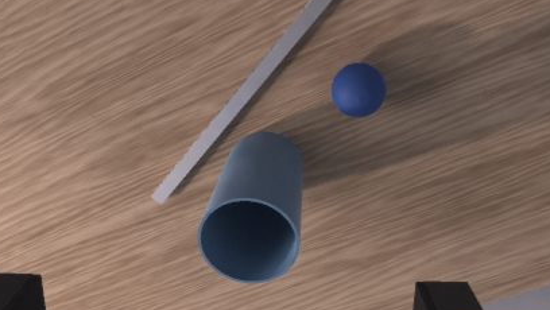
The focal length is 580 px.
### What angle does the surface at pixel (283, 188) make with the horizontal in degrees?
89

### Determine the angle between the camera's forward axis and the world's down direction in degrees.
26

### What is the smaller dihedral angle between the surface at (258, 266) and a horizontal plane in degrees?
89

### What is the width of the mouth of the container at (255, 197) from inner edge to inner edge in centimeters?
6.4

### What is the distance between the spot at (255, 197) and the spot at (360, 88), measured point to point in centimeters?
10.9

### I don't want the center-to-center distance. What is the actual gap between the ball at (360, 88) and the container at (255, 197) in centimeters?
5.1

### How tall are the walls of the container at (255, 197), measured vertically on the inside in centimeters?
10.7

